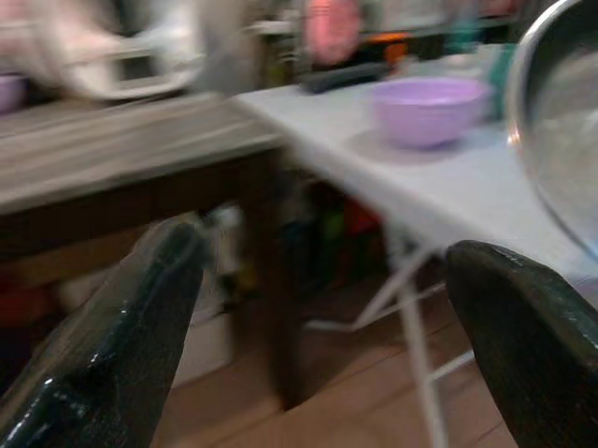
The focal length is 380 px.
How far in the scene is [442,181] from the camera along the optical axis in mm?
378

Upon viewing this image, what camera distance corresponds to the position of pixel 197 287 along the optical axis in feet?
0.312

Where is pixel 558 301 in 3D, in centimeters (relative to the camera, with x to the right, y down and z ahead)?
(4.4, 1.3, 6.5)

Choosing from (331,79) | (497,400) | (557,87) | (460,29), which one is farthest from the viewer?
(460,29)

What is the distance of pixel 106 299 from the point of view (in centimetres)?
6.5

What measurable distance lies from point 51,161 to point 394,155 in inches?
17.63

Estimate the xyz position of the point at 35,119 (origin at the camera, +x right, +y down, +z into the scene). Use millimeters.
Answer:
(-524, -206, 746)

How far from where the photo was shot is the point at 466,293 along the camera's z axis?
0.091m

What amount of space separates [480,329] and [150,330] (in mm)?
70

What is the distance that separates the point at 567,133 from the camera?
189 millimetres

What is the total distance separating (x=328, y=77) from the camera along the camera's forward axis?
0.767 m

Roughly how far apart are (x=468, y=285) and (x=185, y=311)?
66 mm

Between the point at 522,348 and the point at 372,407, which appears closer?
the point at 522,348

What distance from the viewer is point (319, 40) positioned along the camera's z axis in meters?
0.818

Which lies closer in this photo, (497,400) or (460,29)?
(497,400)

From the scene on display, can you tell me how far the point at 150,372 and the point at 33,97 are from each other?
3.350 ft

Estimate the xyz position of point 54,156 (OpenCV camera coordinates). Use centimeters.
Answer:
(-34.3, -9.3, 52.6)

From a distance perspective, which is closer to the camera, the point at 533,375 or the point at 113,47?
the point at 533,375

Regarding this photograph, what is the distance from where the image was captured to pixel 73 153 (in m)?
0.528

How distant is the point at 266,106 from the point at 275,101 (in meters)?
0.033

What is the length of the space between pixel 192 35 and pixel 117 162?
1.552ft

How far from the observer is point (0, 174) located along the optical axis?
48.0 cm

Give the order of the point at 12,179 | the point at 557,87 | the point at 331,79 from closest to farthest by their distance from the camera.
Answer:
the point at 557,87
the point at 12,179
the point at 331,79
